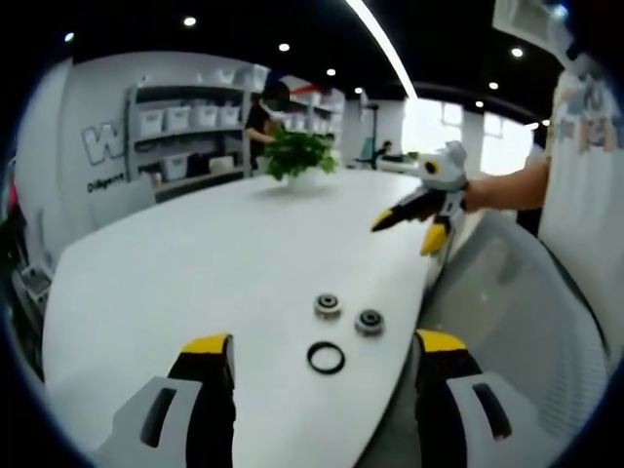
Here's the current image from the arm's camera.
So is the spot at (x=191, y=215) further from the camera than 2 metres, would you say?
No
